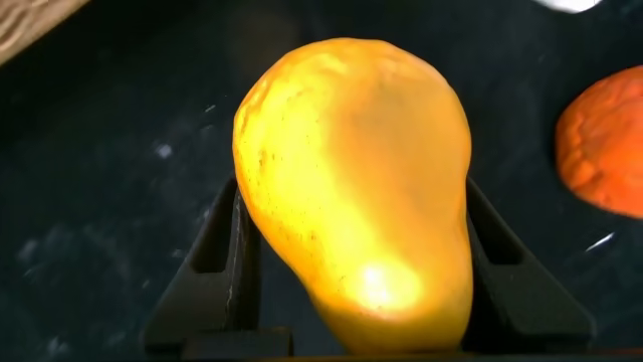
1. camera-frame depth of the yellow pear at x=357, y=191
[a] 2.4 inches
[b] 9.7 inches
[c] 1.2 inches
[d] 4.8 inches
a
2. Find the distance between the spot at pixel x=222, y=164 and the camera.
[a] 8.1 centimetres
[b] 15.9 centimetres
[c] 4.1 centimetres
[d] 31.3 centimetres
b
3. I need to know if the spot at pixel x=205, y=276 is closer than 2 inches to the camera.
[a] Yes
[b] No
b
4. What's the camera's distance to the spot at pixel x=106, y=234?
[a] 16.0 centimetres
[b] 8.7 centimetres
a
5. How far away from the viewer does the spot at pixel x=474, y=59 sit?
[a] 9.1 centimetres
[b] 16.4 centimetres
b
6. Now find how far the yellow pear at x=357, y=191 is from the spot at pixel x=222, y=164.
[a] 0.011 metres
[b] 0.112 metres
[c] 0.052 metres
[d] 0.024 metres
b
